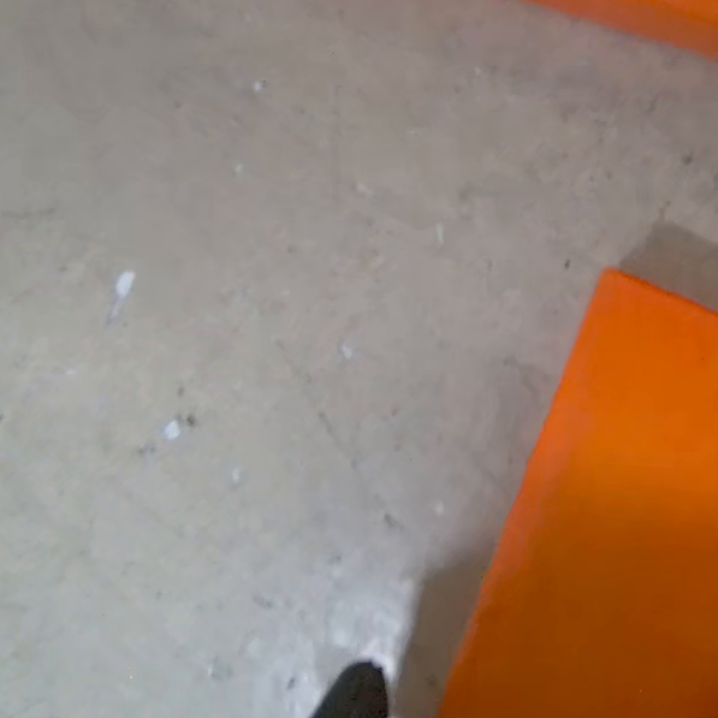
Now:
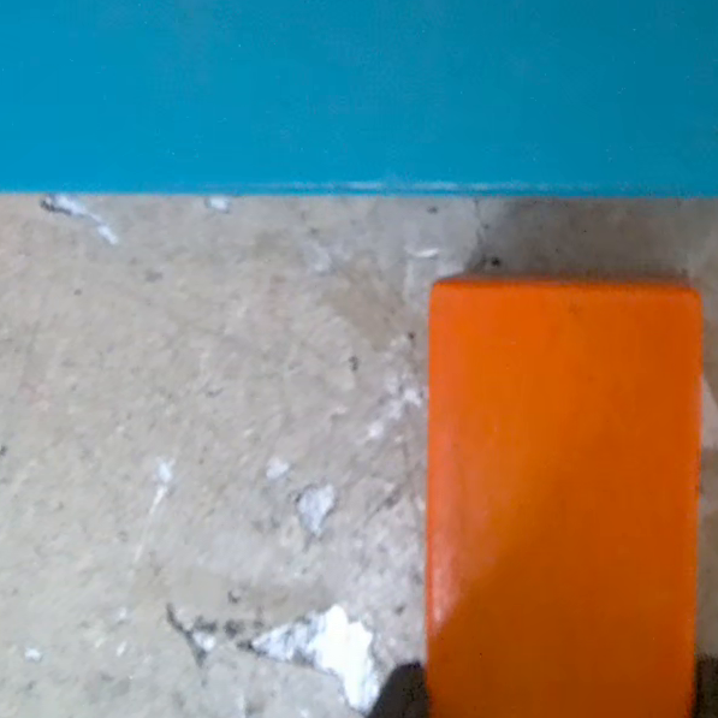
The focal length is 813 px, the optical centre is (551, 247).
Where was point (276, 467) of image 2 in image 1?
out of view
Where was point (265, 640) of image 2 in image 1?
out of view
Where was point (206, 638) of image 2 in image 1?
out of view
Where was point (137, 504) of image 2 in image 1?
out of view
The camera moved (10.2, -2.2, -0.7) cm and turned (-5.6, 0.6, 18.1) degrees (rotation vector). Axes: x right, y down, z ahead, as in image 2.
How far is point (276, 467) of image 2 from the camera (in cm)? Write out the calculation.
In image 1: out of view, so can't triangulate
Estimated depth ≈ 10.4 cm
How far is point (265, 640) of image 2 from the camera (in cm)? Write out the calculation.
In image 1: out of view, so can't triangulate
Estimated depth ≈ 10.6 cm
